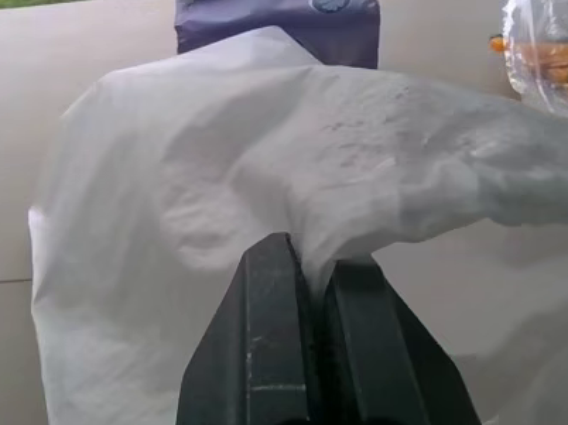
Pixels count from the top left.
**Question:** Of the two, the spot at pixel (317, 108) and the spot at pixel (329, 322), which is closest to the camera?
**Answer:** spot at pixel (329, 322)

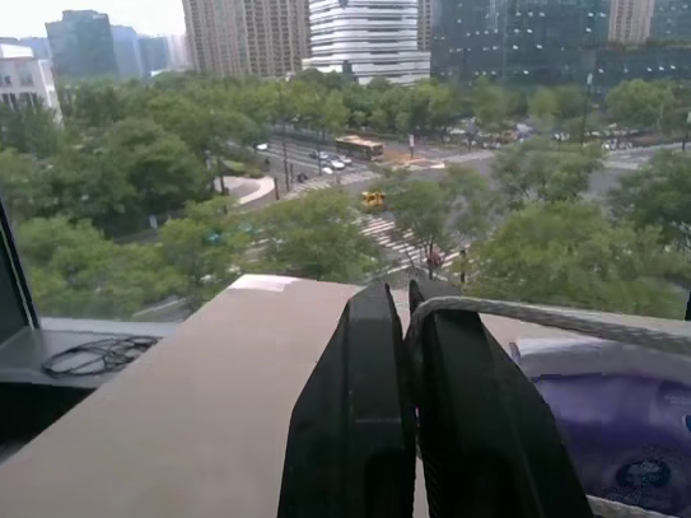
**Question:** Of the two, the spot at pixel (272, 217) and the spot at pixel (682, 116), which is closest to the camera?
**Answer:** spot at pixel (682, 116)

